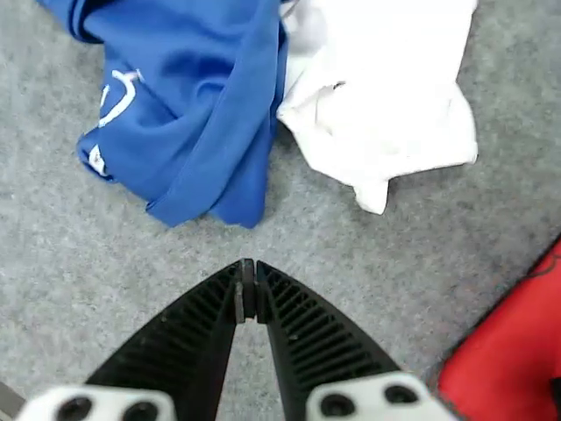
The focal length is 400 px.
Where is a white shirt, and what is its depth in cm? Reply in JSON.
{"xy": [386, 97], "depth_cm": 21.0}
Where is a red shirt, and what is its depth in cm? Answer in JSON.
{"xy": [508, 369], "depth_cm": 25.8}
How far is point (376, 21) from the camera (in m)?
0.202
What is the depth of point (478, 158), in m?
0.242
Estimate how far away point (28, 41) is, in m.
0.228
